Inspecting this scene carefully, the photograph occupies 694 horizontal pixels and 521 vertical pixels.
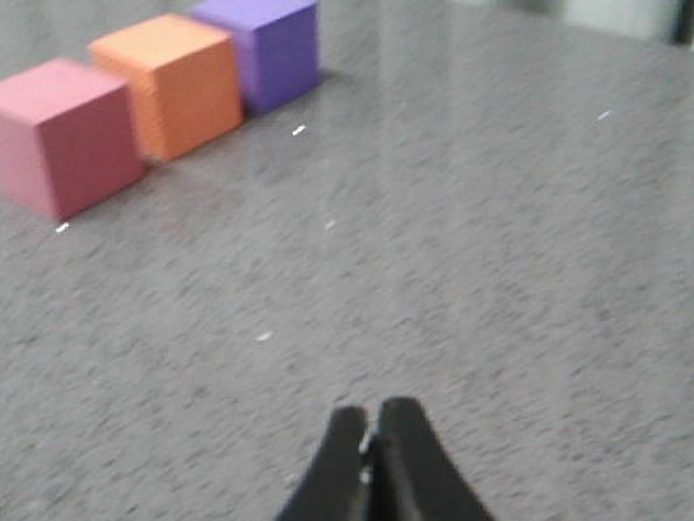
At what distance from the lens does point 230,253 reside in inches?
17.50

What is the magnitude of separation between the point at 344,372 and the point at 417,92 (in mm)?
281

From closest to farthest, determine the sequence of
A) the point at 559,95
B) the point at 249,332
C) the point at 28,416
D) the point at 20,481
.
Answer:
the point at 20,481 < the point at 28,416 < the point at 249,332 < the point at 559,95

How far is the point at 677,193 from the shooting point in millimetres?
479

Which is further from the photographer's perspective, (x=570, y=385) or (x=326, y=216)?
(x=326, y=216)

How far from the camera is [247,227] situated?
1.520ft

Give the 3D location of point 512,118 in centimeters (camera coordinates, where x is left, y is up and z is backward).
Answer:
(-10.8, 9.2, -55.6)

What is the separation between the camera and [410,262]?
43.4 cm

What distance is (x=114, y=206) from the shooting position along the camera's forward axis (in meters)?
0.485

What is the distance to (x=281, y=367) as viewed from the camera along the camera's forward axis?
1.229 ft

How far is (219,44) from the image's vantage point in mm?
518

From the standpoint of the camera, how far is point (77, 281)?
429 mm

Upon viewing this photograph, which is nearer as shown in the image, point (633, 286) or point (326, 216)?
point (633, 286)

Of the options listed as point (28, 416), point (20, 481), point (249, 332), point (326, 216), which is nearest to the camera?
point (20, 481)

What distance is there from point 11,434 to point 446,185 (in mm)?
262

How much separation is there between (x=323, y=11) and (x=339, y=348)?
41.6 centimetres

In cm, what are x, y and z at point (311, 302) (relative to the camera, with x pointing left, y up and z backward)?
(1.7, -2.0, -40.9)

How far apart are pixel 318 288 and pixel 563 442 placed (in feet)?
0.462

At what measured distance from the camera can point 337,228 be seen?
1.507ft

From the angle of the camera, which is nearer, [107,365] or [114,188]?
[107,365]

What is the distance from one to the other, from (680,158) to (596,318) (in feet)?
0.546

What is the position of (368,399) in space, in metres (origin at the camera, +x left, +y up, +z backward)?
(-0.009, -0.057, -0.358)

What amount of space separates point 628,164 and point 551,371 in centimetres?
19.1
